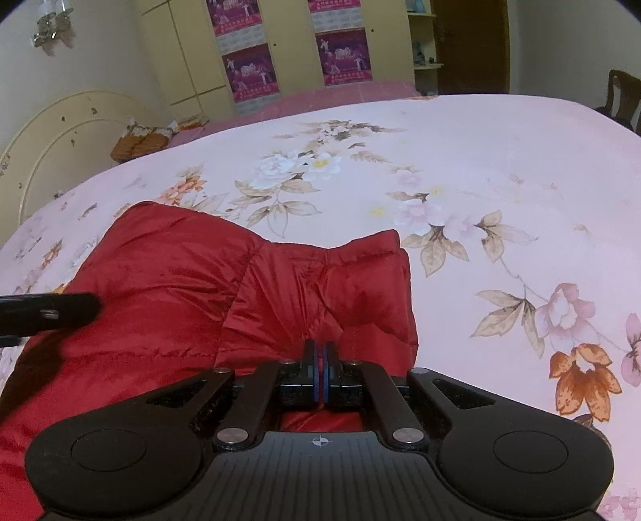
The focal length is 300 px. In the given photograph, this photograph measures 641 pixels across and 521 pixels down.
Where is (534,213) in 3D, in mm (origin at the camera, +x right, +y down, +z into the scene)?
(194, -58, 218)

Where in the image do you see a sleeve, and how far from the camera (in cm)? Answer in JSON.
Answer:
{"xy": [329, 289], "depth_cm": 16.0}

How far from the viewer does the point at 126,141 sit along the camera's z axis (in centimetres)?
143.3

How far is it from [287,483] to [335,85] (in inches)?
97.06

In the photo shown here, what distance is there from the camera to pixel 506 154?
29.9cm

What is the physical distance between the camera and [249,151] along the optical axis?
43.9cm

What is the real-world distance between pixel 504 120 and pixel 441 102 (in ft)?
0.461

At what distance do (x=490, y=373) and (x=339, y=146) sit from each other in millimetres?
341

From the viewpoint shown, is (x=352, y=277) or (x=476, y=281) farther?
(x=476, y=281)

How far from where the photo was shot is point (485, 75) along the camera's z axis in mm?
2060

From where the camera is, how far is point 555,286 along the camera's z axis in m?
0.164

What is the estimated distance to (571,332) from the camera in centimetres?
13.9

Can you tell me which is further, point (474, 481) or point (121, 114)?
point (121, 114)

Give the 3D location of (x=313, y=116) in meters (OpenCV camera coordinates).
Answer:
(-0.017, -0.312, 0.519)

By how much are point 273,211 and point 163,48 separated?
8.151 ft

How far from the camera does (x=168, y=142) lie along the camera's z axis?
1.573 meters

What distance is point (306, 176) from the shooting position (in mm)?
333

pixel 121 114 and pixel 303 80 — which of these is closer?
pixel 121 114
